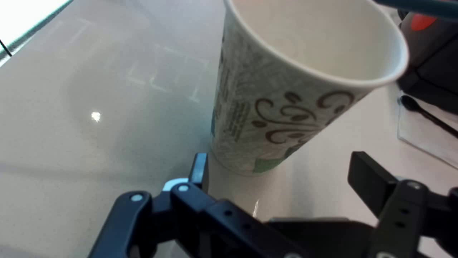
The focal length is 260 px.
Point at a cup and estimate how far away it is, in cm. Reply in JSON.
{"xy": [345, 56], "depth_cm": 13.8}
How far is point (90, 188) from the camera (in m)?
0.164
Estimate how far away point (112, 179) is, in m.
0.170
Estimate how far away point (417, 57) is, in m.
0.284
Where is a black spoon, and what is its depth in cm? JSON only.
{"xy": [409, 102], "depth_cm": 28.6}
